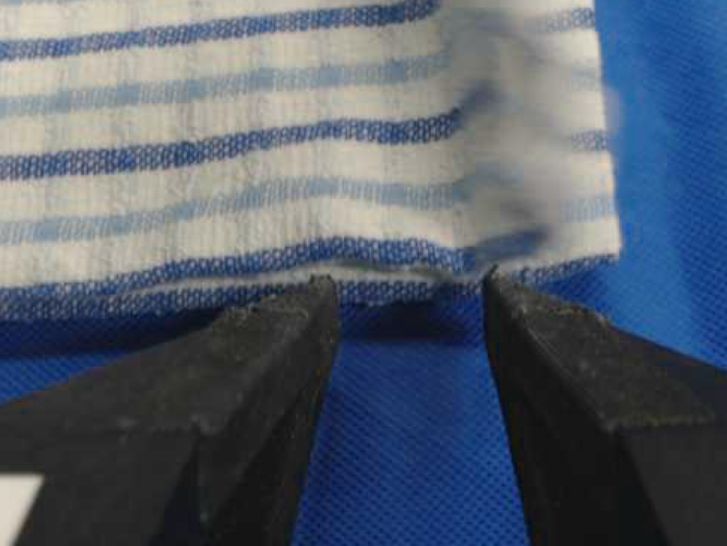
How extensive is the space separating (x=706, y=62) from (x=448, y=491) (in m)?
0.103

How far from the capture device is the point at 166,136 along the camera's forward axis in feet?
0.601

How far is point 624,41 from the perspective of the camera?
19.6cm

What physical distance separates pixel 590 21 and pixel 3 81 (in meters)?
0.116

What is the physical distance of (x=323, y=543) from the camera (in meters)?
0.170

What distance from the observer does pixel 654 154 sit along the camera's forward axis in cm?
18.9

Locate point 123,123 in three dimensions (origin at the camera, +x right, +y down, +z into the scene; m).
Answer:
(-0.046, -0.029, 0.185)

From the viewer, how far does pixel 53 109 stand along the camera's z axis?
18.7 cm

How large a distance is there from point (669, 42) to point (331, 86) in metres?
0.072

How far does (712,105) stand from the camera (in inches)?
7.59

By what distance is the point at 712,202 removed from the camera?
0.611 ft

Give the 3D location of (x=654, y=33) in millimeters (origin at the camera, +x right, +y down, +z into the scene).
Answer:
(61, -50, 197)

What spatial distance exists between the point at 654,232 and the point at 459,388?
4.9 centimetres

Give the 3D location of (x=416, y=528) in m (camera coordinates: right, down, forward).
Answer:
(0.009, 0.046, 0.169)

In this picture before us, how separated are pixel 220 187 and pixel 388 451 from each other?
58 mm

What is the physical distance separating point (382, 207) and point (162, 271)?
1.65 inches

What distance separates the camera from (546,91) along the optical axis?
178 mm

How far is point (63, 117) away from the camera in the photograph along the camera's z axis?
187 millimetres
